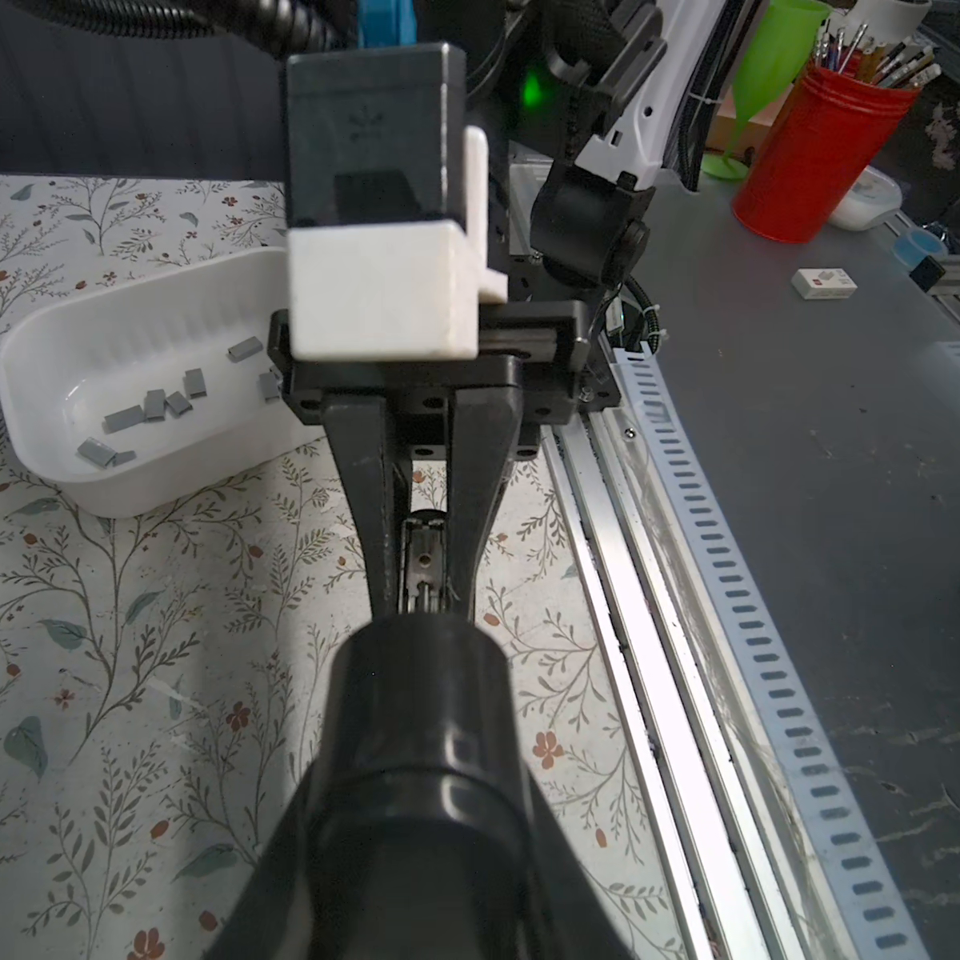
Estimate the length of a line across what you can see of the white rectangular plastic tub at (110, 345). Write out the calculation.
Actual span ≈ 16.8 cm
Edge pixels: (130, 282), (190, 493)
Apparent span = sqrt((190 - 130)^2 + (493 - 282)^2) = 219 px
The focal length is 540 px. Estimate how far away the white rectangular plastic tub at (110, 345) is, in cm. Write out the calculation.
Distance = focal length * actual span / apparent span = 540 * 16.8 / 219 = 41.4 cm
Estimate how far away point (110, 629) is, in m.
0.34
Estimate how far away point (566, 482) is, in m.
0.43
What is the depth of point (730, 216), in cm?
67.1
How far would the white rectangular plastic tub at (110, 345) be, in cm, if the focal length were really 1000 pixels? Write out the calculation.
Distance = focal length * actual span / apparent span = 1000 * 16.8 / 219 = 76.7 cm
